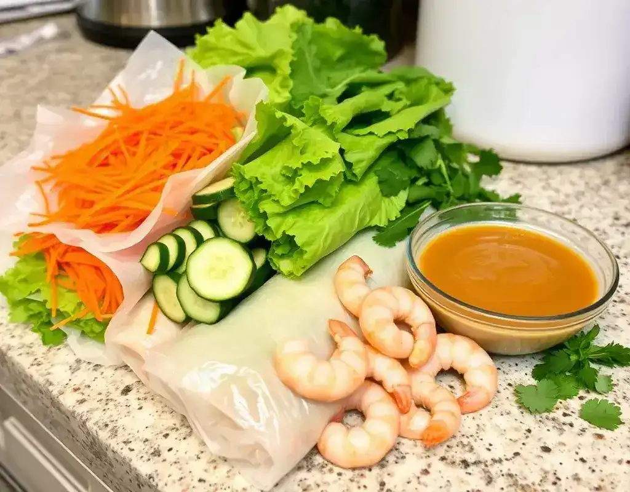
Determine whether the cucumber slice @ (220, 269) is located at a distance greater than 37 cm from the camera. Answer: Yes.
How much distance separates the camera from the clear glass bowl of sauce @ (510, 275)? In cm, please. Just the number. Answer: 64
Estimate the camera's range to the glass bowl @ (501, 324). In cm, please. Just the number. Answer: 59
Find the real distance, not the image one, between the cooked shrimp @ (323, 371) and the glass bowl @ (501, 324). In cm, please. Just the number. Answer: 12
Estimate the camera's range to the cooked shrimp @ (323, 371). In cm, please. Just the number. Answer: 55
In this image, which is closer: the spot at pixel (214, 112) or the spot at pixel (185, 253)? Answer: spot at pixel (185, 253)
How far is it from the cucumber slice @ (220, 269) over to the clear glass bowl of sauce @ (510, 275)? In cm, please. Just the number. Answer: 19
